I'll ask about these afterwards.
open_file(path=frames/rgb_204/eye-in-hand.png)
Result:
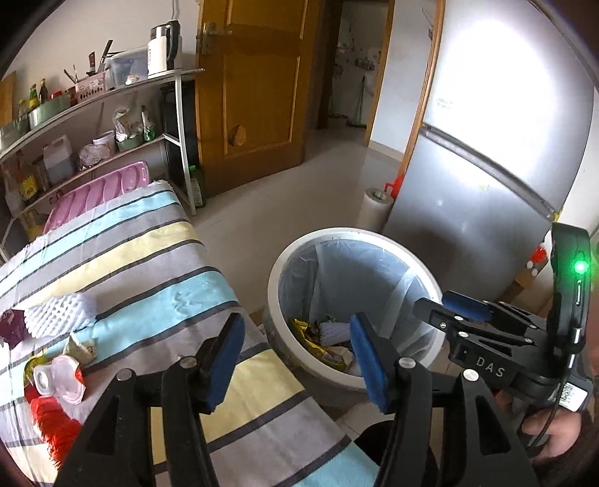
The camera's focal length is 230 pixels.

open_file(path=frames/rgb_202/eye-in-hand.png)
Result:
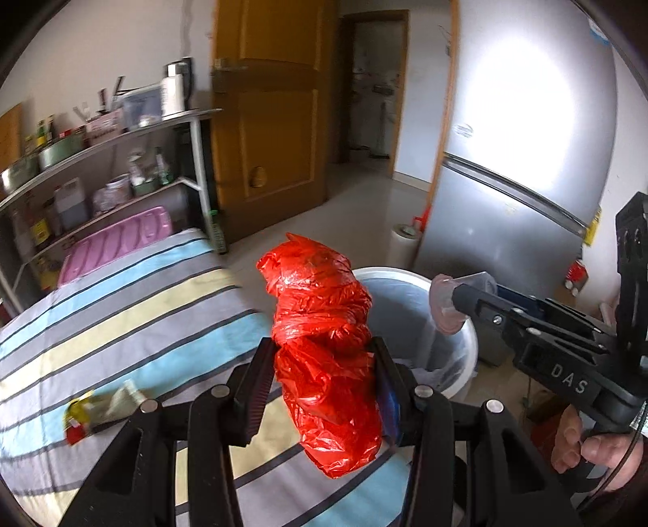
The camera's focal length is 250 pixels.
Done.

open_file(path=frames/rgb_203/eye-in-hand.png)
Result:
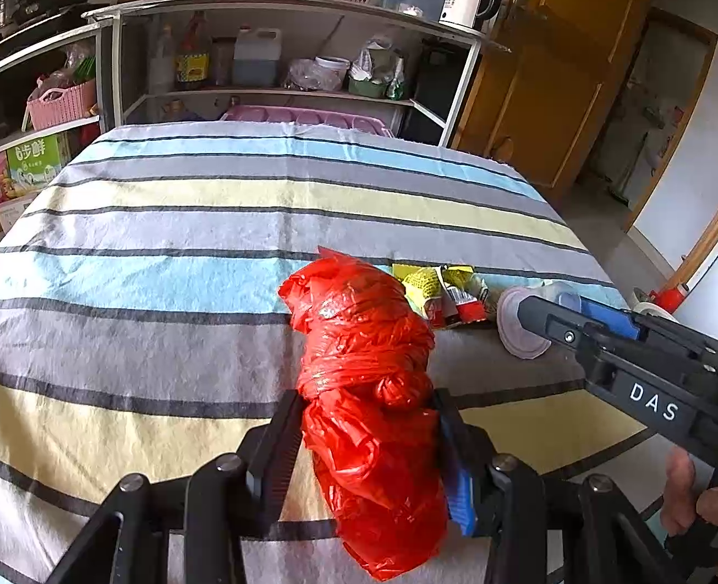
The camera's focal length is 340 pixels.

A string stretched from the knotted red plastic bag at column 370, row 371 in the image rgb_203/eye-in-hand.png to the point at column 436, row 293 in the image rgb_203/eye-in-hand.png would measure 91 mm.
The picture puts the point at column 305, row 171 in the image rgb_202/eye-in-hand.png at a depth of 1440 mm.
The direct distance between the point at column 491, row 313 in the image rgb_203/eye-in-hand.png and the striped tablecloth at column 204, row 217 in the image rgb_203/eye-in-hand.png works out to 202 mm.
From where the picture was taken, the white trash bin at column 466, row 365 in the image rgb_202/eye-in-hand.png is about 268 mm away.
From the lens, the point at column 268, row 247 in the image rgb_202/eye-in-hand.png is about 1278 mm away.
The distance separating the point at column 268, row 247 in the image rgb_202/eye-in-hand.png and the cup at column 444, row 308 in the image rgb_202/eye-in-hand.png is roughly 1192 mm.
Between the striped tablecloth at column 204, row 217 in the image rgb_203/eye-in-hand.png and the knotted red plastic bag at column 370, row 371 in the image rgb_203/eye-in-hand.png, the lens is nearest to the knotted red plastic bag.
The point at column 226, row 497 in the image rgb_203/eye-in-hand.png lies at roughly 61 mm from the camera.
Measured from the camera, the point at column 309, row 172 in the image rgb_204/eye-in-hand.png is 1571 mm away.
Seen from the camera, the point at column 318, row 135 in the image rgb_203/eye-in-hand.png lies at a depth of 363 mm.
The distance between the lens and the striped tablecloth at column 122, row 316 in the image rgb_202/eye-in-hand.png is 246 mm.
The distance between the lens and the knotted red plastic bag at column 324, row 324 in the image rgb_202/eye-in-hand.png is 98 mm.
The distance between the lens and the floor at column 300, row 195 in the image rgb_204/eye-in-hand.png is 1322 mm.
